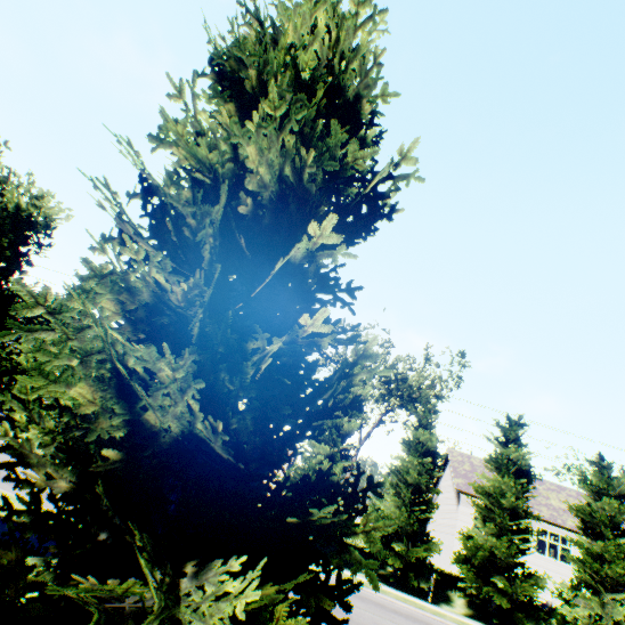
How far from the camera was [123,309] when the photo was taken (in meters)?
4.14

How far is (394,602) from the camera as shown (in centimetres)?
1551

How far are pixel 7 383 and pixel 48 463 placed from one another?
28481 mm

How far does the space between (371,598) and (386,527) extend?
14.9 metres

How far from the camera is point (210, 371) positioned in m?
3.52

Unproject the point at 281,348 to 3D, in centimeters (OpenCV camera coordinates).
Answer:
(-31, 37, 371)

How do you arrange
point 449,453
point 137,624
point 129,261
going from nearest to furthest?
point 137,624 < point 129,261 < point 449,453

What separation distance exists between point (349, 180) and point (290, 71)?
5.28 feet

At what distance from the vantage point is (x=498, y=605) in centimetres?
1892

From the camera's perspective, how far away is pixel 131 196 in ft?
17.2

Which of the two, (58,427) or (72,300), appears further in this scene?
(58,427)

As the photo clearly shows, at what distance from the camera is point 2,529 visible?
24.7 feet

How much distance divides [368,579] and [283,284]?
10.3 ft

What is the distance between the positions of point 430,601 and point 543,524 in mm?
15568

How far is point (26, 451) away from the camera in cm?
365

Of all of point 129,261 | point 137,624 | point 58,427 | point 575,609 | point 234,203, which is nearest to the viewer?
point 137,624

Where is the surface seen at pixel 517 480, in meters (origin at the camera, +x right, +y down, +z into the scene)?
(12.16, 9.98, 20.78)

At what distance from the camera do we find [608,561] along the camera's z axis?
742 inches

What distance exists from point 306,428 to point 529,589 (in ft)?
70.5

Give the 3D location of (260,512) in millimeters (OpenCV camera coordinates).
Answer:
(-546, 2148, 3885)

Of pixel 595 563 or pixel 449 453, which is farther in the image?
pixel 449 453

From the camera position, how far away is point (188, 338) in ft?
14.3

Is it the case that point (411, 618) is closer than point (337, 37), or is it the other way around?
point (337, 37)
